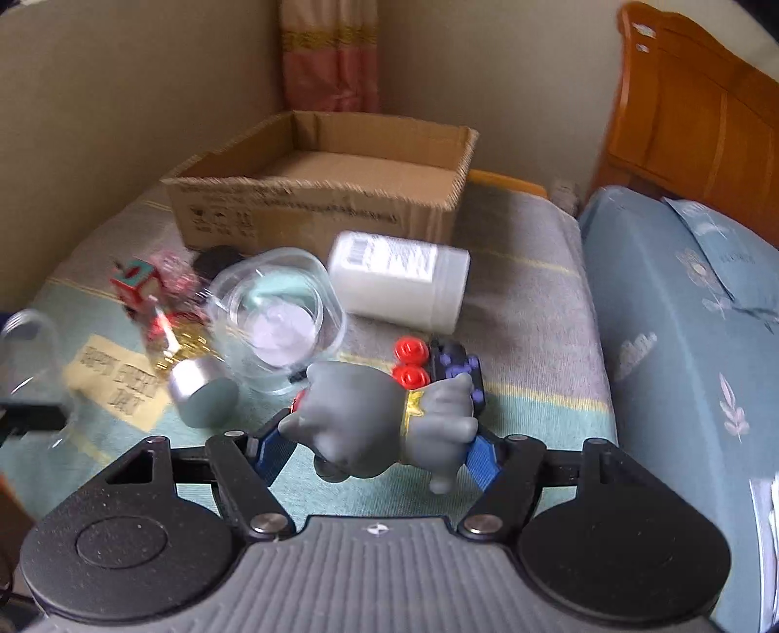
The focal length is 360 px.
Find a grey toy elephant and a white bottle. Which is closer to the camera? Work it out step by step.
Grey toy elephant: pixel (358, 420), depth ~ 11.6 cm
White bottle: pixel (404, 282), depth ~ 21.0 cm
Depths: 11.6 < 21.0
Answer: grey toy elephant
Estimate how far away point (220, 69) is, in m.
0.541
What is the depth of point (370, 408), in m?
0.119
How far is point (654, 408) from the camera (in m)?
0.441
